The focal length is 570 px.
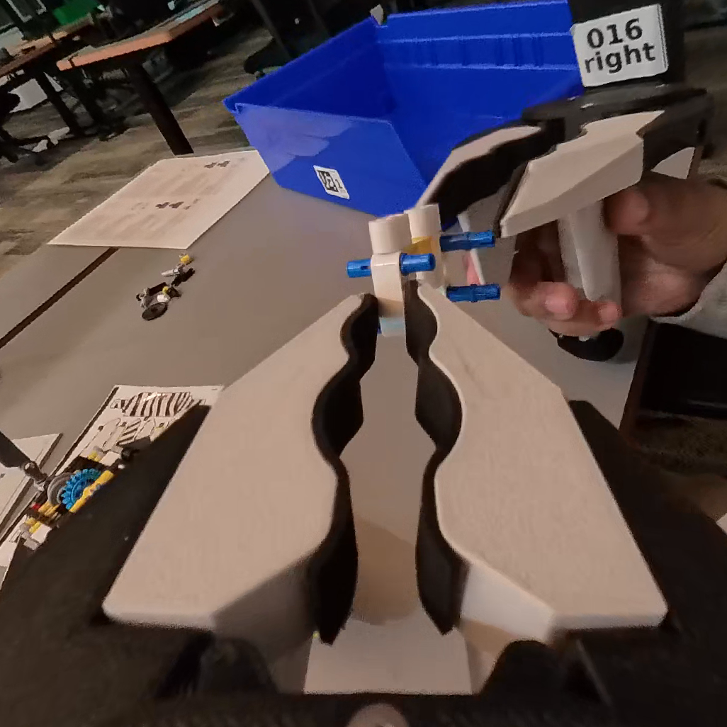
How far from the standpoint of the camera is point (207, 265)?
557mm

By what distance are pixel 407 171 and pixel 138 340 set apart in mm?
267

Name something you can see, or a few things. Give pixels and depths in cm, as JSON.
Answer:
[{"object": "blue bin", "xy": [408, 113], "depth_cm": 67.3}, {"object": "grey table", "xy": [91, 334], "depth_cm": 53.6}, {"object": "small white lego assembly", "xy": [401, 260], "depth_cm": 15.0}]

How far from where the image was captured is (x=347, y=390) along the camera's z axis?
103mm

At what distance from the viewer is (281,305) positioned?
458 millimetres

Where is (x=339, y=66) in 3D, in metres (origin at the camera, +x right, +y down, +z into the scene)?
(-0.024, -0.334, 0.631)

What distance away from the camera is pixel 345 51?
63.0 centimetres

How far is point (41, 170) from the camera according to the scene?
170.09 inches

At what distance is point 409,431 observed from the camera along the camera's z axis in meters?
0.32

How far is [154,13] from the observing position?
238.9 cm

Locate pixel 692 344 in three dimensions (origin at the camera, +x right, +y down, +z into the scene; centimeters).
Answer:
(20.5, -1.3, 34.4)

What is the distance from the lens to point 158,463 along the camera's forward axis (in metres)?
0.09

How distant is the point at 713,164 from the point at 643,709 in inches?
76.29
